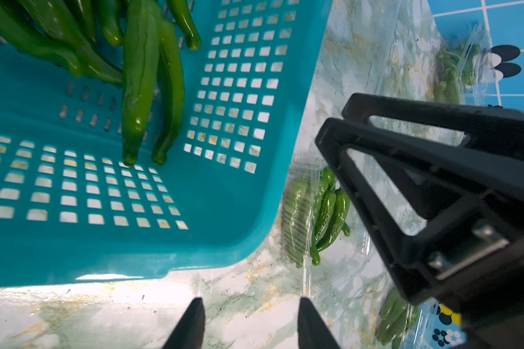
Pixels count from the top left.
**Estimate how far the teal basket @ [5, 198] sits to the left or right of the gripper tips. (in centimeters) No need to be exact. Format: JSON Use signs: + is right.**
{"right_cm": -10}

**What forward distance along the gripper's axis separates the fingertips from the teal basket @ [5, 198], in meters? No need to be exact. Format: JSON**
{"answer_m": 0.03}

